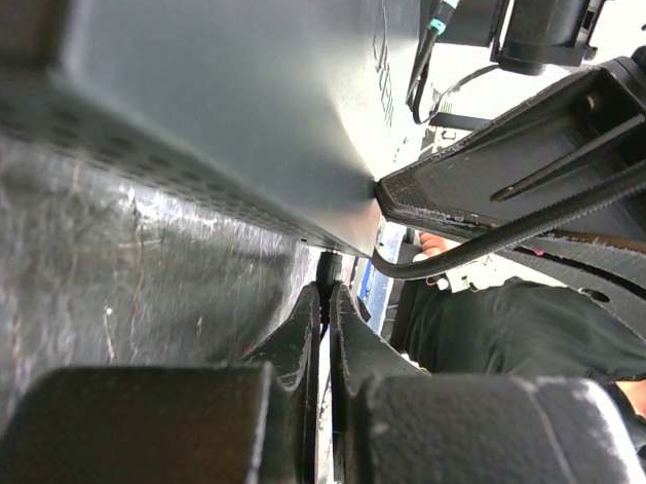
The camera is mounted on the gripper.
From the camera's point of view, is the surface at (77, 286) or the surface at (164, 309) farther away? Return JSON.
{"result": "surface at (164, 309)"}
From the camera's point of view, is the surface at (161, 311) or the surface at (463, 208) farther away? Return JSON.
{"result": "surface at (463, 208)"}
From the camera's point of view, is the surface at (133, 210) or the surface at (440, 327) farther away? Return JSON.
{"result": "surface at (440, 327)"}
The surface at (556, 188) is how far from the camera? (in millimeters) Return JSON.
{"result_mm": 126}
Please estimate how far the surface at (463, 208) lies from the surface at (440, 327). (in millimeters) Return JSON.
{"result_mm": 901}
